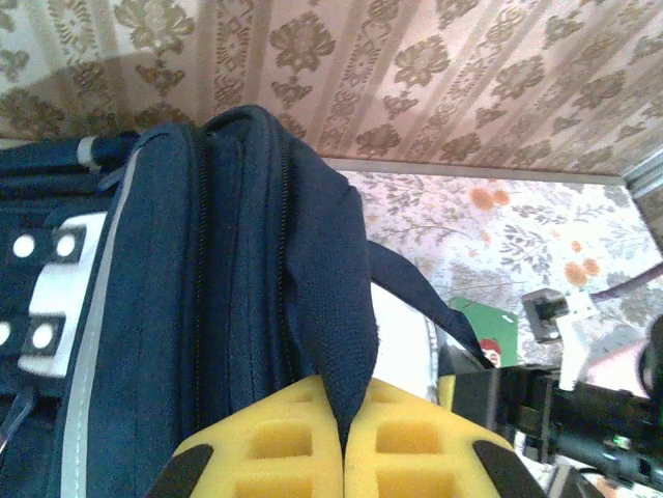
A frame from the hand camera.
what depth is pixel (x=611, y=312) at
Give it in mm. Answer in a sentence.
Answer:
The depth of pixel (x=611, y=312) is 599 millimeters.
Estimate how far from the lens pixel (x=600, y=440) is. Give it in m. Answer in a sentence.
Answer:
In this image, the depth of pixel (x=600, y=440) is roughly 0.268 meters.
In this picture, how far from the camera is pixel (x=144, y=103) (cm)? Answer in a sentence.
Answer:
The camera sees pixel (x=144, y=103) at a depth of 45.7 centimeters.
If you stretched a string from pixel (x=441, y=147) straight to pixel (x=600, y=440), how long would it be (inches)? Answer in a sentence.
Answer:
Pixel (x=441, y=147) and pixel (x=600, y=440) are 17.7 inches apart.
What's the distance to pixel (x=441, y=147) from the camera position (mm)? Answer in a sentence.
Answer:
Pixel (x=441, y=147) lies at roughly 617 millimeters from the camera.
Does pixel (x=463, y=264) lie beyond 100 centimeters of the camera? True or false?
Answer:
False
